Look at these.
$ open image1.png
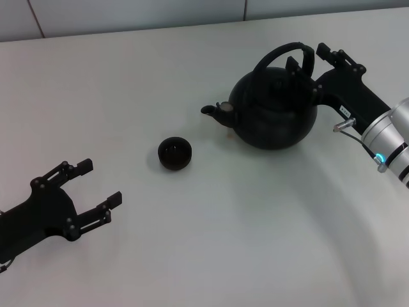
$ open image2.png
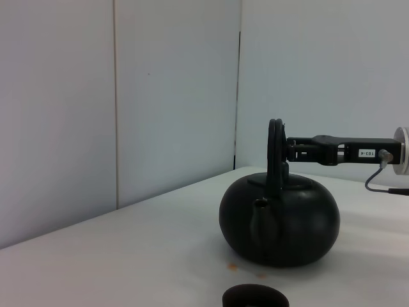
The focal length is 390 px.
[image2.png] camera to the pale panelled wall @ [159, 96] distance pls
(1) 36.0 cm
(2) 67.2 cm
2
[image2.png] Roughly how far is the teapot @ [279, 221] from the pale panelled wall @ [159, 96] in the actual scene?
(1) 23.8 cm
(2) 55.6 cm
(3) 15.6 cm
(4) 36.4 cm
4
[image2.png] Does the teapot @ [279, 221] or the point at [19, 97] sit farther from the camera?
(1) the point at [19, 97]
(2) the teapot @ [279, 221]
1
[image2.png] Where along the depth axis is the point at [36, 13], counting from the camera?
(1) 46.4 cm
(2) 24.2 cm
1
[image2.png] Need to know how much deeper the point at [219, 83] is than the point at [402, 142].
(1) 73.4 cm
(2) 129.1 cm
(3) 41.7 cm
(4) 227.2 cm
3
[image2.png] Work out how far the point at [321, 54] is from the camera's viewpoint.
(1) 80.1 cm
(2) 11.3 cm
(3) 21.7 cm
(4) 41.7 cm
1
